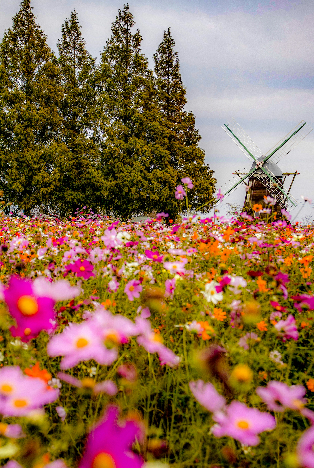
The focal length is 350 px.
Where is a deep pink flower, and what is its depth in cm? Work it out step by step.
Location: (242, 423)
Endpoints: (213, 420), (275, 425)
Size in the image = √((275 − 213)² + (425 − 420)²) = 62 px
True size ≈ 6.6 cm
Depth = focal length × true size / size in the image = 350 × 6.6 / 62 = 37.3 cm
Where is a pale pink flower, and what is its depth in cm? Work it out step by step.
Location: (207, 395)
Endpoints: (191, 381), (221, 408)
Size in the image = √((221 − 191)² + (408 − 381)²) = 40 px
True size ≈ 4.6 cm
Depth = focal length × true size / size in the image = 350 × 4.6 / 40 = 40.2 cm
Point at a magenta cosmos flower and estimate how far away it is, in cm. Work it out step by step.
Location: (35, 304)
Endpoints: (10, 328), (65, 281)
Size in the image = √((65 − 10)² + (328 − 281)²) = 72 px
True size ≈ 9.0 cm
Depth = focal length × true size / size in the image = 350 × 9.0 / 72 = 43.8 cm
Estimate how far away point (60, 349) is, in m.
0.36
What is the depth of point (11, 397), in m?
0.35
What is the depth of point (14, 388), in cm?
36.6
